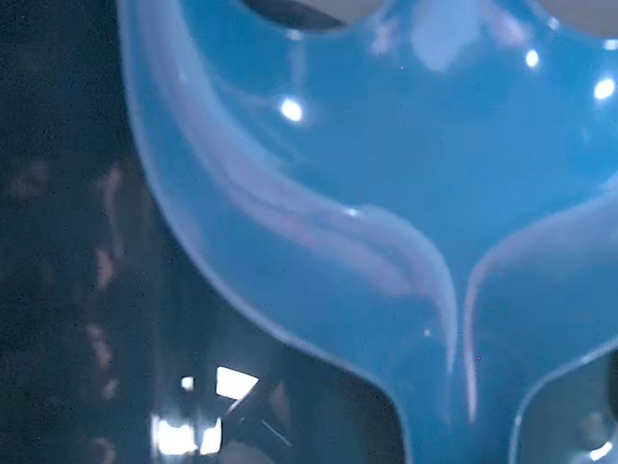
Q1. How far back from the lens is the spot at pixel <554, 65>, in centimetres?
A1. Roughly 6.8 cm.

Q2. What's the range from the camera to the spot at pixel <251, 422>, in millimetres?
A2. Close to 98 mm.

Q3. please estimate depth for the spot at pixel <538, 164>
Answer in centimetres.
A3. I'd say 7.3 cm.

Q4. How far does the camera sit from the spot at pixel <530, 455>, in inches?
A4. That's 3.4 in.

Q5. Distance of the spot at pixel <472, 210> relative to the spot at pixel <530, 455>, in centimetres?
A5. It comes to 4.0 cm.

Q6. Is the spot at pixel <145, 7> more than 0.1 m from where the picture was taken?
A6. no

